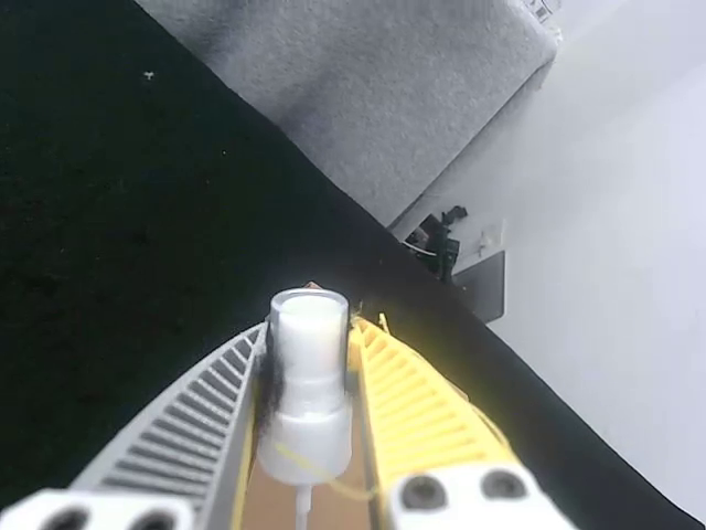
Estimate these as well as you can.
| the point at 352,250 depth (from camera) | 46 centimetres. |
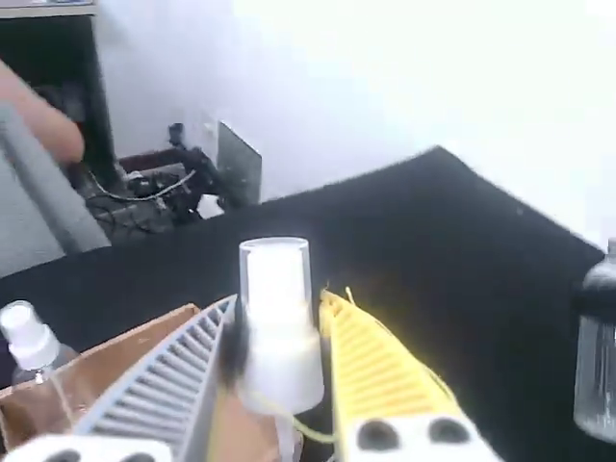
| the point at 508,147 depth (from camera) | 70 centimetres. |
